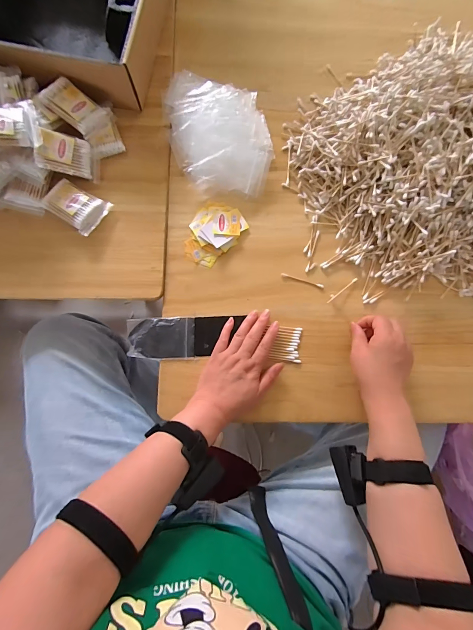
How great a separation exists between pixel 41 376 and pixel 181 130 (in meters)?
0.450

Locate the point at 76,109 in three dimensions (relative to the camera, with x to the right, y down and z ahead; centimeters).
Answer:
(-24.2, -31.0, 46.2)

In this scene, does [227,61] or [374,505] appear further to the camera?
[227,61]

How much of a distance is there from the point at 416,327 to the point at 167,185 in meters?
0.464

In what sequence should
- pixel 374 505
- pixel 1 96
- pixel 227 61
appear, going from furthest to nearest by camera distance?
pixel 227 61, pixel 1 96, pixel 374 505

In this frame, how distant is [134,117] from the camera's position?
20.26 inches

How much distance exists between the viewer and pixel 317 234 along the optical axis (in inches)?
19.53

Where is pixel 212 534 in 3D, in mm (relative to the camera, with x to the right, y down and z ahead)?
(-28, 254, 353)

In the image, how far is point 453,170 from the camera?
449mm

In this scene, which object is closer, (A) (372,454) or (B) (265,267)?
(A) (372,454)

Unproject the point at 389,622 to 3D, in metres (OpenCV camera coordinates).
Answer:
(0.149, 0.299, 0.298)

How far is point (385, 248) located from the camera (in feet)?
1.603

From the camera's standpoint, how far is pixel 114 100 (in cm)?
50.4

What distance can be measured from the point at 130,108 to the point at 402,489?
2.209 ft

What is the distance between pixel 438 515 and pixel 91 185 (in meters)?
0.633

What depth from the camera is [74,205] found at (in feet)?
1.540

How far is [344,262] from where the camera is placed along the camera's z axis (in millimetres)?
492

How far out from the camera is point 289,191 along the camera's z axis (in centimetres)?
50.6

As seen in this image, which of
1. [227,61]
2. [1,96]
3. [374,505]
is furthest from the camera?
[227,61]

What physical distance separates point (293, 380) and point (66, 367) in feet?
1.163

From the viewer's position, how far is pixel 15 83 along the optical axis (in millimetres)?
459

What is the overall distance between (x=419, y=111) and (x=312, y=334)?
0.365 m

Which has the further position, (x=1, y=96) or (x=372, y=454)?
(x=1, y=96)
